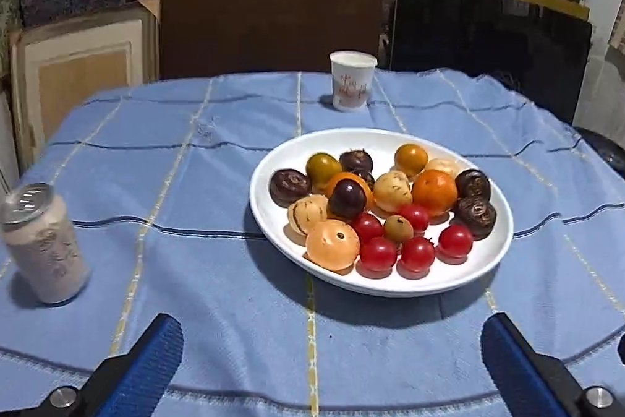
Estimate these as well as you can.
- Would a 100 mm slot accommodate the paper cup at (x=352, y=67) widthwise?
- yes
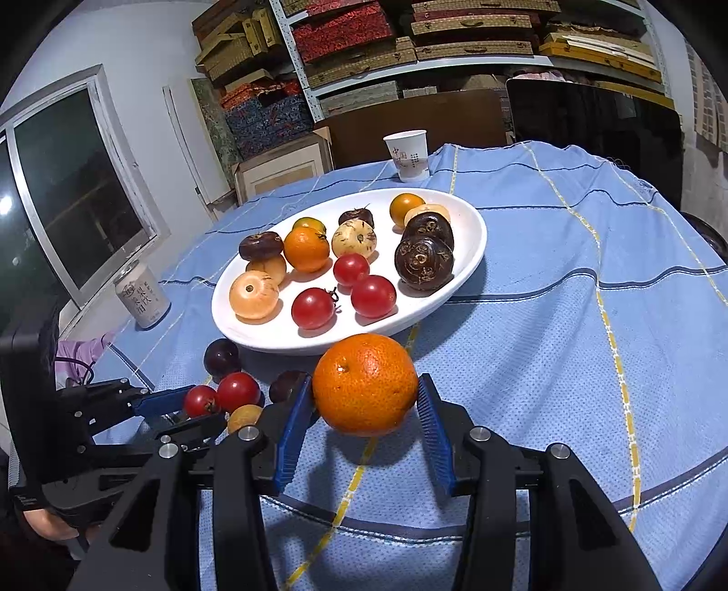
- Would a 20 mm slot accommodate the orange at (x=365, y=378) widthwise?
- no
